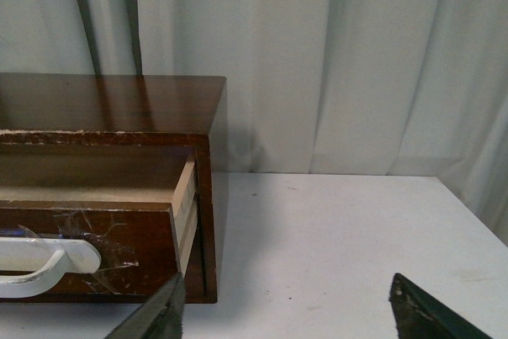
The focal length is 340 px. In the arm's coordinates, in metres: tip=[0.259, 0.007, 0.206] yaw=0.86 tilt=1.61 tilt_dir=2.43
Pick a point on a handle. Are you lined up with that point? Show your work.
Handle: pixel (6, 254)
Spot straight below the gripper: below the picture
Offset right in the picture ≈ -0.177 m
Offset up in the picture ≈ 0.105 m
Picture right, in the arm's axes = (cos(yaw), sin(yaw)) = (cos(0.86), sin(0.86)) = (0.652, 0.758)
Picture up, in the arm's axes = (-sin(yaw), cos(yaw)) = (-0.758, 0.652)
Move = offset right × picture right + offset up × picture up = -0.177 × (0.652, 0.758) + 0.105 × (-0.758, 0.652) = (-0.195, -0.066) m
New position = tip + move = (0.259, 0.007) + (-0.195, -0.066) = (0.064, -0.059) m
Distance to move = √((-0.195)² + (-0.066)²) = 0.206 m
Lined up (within 0.02 m)? 0.206 ≥ 0.02, so no
